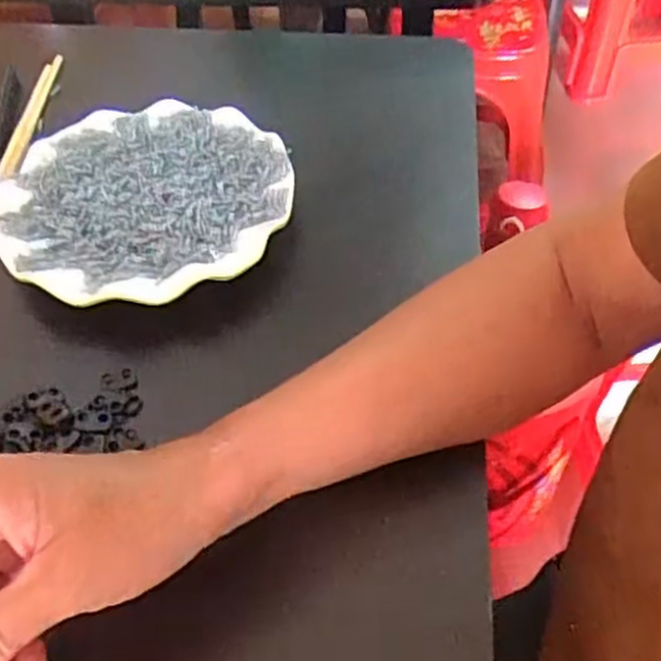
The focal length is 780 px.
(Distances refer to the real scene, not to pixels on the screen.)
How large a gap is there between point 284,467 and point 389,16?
20.91 inches

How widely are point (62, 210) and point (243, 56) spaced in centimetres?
25.1

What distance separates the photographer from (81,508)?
29.3 cm

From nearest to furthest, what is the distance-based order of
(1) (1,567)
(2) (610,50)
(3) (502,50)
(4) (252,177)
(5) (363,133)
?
(1) (1,567) → (4) (252,177) → (5) (363,133) → (3) (502,50) → (2) (610,50)

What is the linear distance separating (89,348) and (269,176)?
0.15 meters

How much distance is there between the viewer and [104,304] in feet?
1.44

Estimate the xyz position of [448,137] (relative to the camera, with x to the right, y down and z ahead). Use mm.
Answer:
(89, -144, 569)

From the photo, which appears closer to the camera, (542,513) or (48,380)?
(48,380)

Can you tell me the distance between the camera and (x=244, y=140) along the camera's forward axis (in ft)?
1.72

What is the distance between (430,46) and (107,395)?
16.26 inches

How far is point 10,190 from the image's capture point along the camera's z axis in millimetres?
504

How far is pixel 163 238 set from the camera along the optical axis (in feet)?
1.55

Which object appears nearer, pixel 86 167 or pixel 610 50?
pixel 86 167

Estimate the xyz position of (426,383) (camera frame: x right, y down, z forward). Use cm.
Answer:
(4.4, 2.4, 35.4)

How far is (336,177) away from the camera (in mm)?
534

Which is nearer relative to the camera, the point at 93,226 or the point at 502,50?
the point at 93,226

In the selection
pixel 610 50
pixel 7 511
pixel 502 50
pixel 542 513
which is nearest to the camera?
pixel 7 511

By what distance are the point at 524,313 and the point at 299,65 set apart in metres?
0.37

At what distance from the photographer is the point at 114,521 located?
297 mm

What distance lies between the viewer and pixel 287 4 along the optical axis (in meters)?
0.70

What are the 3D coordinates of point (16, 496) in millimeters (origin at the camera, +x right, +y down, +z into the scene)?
(-112, 59, 288)

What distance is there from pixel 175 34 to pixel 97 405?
0.39m

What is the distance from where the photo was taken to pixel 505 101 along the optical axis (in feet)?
4.14
